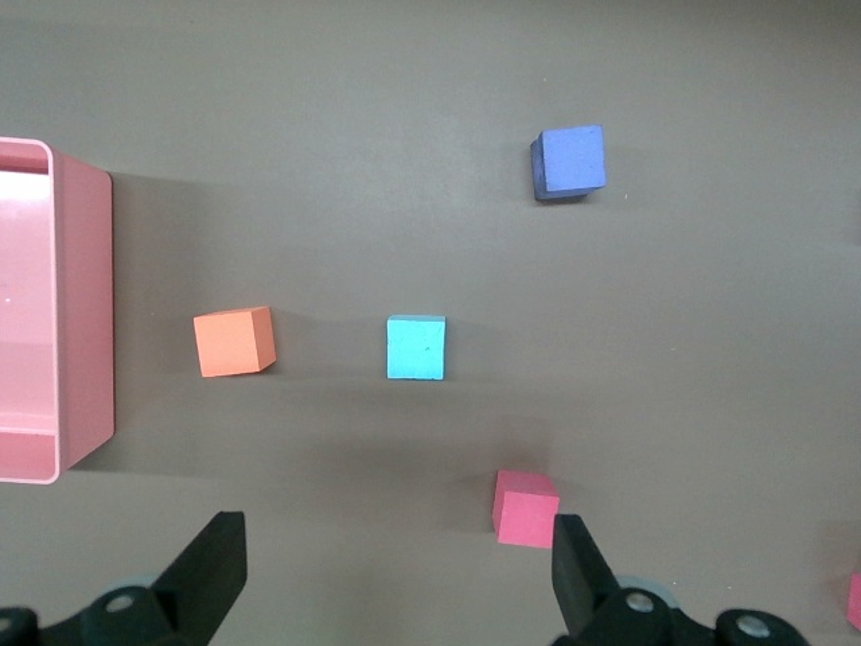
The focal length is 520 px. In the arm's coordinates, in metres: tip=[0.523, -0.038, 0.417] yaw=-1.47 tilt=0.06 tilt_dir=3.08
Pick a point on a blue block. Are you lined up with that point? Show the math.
Blue block: at (417, 337)
Spot straight below the gripper: (428, 336)
Gap right in the picture: about -0.011 m
Gap up in the picture: about -0.001 m
Picture right, in the arm's axes = (cos(yaw), sin(yaw)) = (cos(-1.47), sin(-1.47)) = (0.101, -0.995)
Picture up, in the arm's axes = (-sin(yaw), cos(yaw)) = (0.995, 0.101)
Move = gap right * picture right + gap up * picture up = -0.011 * (0.101, -0.995) + (-0.001) * (0.995, 0.101) = (-0.002, 0.011) m
New position = tip + move = (0.523, -0.038) + (-0.002, 0.011) = (0.521, -0.027) m
Length of the move = sqrt((-0.002)^2 + 0.011^2) = 0.011 m
Lined up (within 0.02 m)? 0.011 < 0.02, so yes
